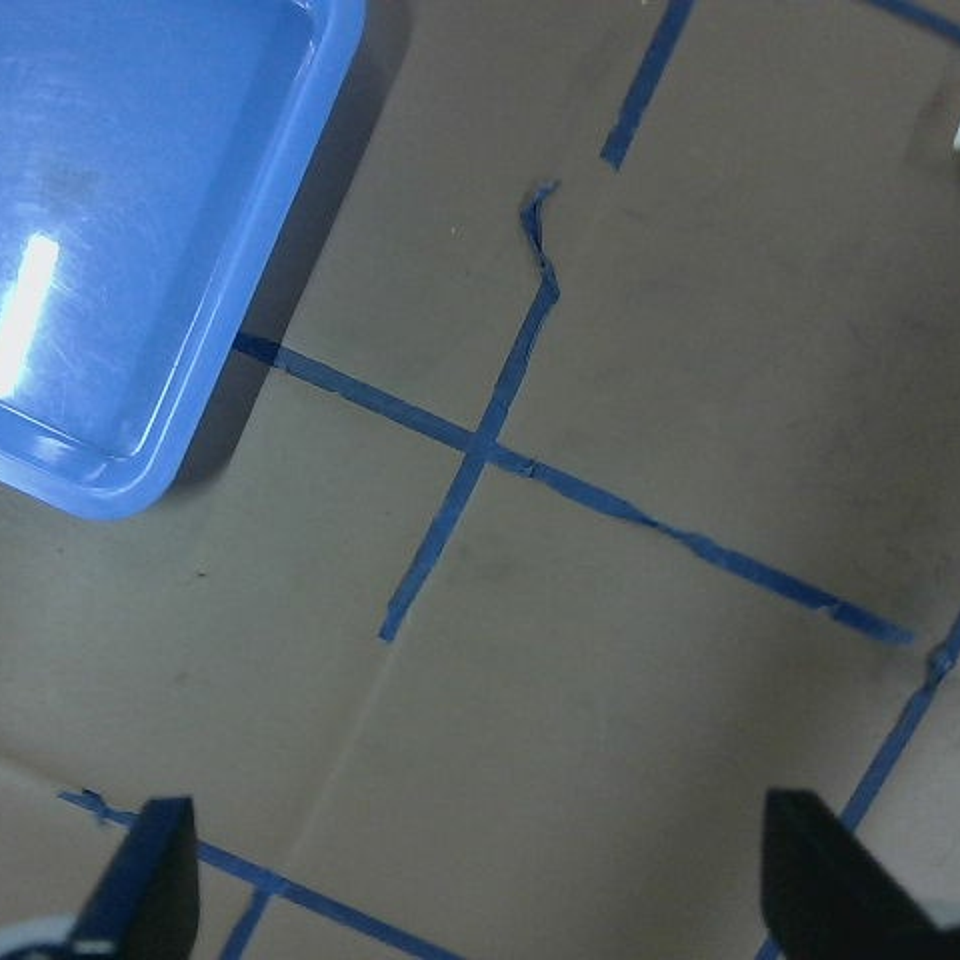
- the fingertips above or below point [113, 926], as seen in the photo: Above
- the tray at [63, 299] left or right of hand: Left
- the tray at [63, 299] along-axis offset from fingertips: 26.4 cm
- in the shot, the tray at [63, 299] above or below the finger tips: Above
